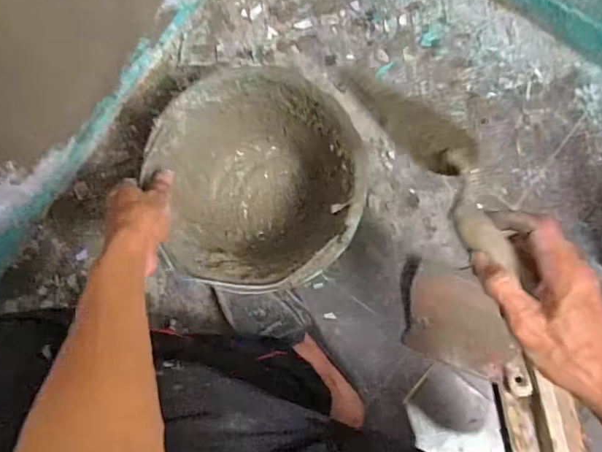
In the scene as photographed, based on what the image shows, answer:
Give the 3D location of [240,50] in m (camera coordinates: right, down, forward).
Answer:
(-0.100, -0.281, 0.802)

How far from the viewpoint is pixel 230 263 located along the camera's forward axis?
629 mm

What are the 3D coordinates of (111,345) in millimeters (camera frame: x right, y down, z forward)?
(-133, 83, 336)

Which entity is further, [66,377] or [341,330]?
[341,330]

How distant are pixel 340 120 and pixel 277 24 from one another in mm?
294

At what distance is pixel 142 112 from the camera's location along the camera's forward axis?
803 millimetres

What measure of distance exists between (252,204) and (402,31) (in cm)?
36.2

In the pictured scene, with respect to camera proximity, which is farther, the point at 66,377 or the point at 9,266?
the point at 9,266

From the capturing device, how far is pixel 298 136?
727 mm

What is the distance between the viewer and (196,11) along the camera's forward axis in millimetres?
796

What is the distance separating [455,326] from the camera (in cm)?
74.0

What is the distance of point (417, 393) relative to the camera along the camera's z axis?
2.456 feet

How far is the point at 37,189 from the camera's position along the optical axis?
713 millimetres

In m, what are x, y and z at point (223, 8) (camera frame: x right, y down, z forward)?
(-0.128, -0.352, 0.807)

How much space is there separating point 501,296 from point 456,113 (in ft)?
1.507

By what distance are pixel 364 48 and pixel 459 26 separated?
14.9 centimetres

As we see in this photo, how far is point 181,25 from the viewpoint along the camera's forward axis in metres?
0.791

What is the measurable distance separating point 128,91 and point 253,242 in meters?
0.309

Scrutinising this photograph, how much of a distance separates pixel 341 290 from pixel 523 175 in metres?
0.323

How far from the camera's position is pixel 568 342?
0.392 metres

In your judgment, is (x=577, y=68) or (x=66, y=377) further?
(x=577, y=68)
